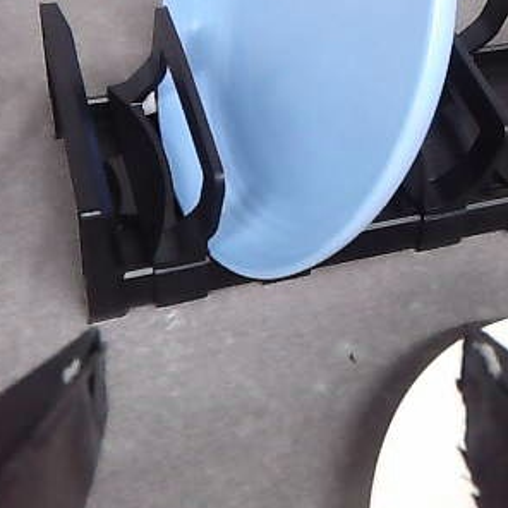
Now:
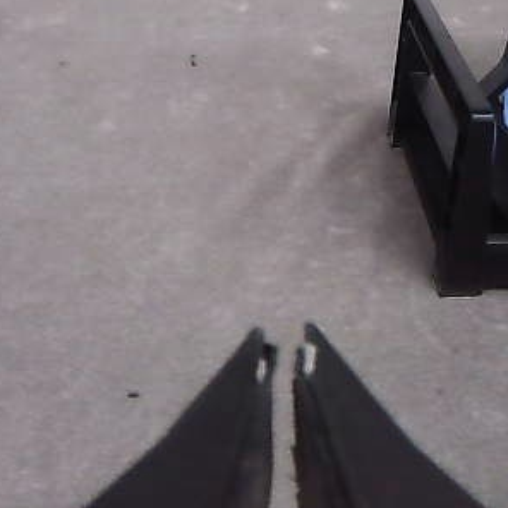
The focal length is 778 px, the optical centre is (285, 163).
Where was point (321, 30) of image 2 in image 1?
out of view
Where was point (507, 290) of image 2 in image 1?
[150, 305]
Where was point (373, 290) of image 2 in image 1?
[27, 328]
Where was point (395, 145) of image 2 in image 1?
[57, 137]
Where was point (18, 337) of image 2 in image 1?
out of view
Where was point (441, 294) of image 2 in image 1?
[91, 320]
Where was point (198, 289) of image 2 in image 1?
out of view
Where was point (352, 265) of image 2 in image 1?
[9, 300]
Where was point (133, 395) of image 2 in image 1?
out of view
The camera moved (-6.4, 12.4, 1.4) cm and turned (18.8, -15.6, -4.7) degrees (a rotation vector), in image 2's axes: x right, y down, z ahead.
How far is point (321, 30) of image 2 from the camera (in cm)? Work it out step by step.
In image 1: out of view, so can't triangulate
Depth ≈ 50.8 cm
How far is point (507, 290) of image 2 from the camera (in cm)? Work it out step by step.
In image 1: (150, 305)
Lens distortion: small
With the camera's turn undone = (150, 305) rotated by (-18.8, 15.6, 4.7) degrees = (338, 590)
Disparity in y = 590 - 290 = 300 px
Pixels from centre = 590 - 163 = 427 px
Depth = (focal length * move down - pixels from centre * move ahead) / disparity = (778 * 12.4 - 427 * 1.4) / 300 = (9647.2 - 597.8) / 300 = 9049.4 / 300 = 30.2 cm
